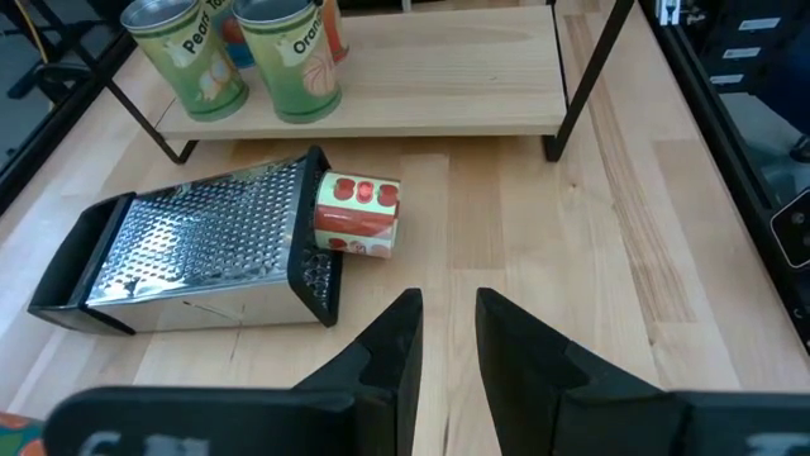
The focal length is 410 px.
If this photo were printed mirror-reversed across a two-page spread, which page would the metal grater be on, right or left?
right

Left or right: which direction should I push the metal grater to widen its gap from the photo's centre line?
left

